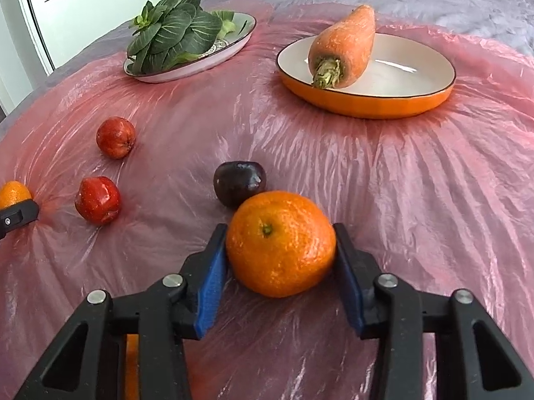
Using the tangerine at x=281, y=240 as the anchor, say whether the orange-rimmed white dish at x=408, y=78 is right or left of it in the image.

Right

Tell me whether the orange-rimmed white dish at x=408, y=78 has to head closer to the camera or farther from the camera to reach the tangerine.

Closer

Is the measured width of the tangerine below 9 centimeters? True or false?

True

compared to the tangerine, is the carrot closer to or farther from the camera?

Farther

